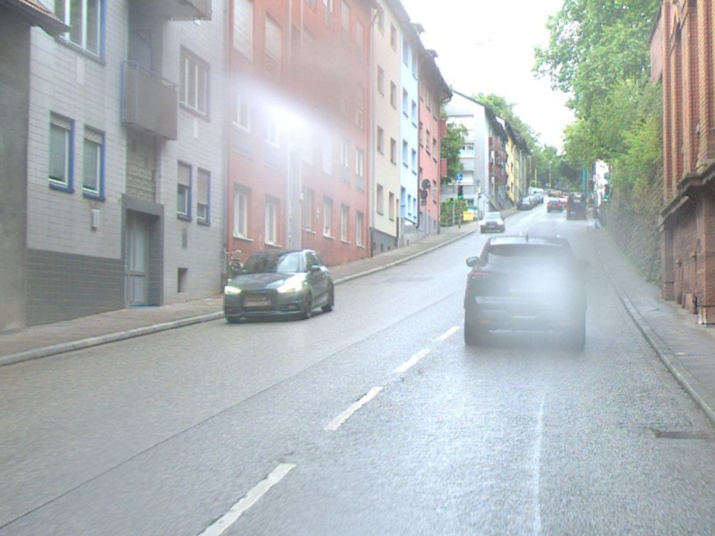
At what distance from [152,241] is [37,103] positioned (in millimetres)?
7006

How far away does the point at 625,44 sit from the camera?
244 ft

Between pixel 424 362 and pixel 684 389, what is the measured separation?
3657 mm

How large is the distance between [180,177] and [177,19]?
3.62 metres

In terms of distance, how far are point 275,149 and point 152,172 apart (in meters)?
11.2

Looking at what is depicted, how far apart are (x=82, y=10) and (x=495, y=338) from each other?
12257 millimetres

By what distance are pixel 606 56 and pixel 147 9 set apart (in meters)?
51.5

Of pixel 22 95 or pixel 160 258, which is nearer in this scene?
pixel 22 95

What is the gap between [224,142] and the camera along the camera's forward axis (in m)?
34.1

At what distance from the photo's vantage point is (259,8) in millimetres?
37927

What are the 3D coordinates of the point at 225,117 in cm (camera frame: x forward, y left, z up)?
(3419, 358, 396)

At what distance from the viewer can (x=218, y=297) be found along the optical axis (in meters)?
32.7

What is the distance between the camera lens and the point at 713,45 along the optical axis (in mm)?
20623

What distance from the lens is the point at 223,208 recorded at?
1344 inches

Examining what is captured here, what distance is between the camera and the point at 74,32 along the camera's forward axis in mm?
25770

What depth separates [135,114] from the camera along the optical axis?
26825 mm

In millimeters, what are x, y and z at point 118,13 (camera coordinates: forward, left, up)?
(26499, 4999, 5123)

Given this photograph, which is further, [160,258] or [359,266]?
[359,266]

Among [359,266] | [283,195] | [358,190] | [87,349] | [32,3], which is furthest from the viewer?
[358,190]

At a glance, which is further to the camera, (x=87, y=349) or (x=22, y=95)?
(x=22, y=95)

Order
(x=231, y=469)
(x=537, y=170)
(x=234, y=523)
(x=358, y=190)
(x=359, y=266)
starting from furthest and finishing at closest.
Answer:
(x=358, y=190) → (x=359, y=266) → (x=537, y=170) → (x=231, y=469) → (x=234, y=523)

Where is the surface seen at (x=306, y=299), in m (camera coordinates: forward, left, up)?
(25.14, 1.01, -0.61)

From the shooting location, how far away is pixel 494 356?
17.2 metres
